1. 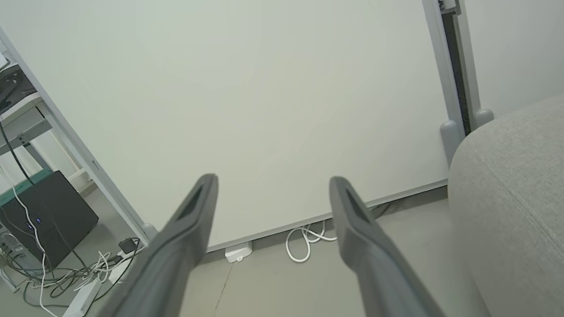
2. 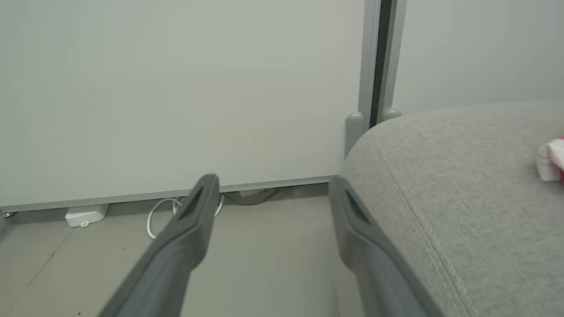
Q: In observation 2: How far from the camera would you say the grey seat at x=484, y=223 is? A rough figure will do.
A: 0.18 metres
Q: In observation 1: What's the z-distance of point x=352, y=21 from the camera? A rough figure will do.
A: 0.63 metres
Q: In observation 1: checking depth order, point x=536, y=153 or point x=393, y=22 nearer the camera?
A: point x=536, y=153
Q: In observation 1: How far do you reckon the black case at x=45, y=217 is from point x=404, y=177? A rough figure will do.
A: 2.06 metres
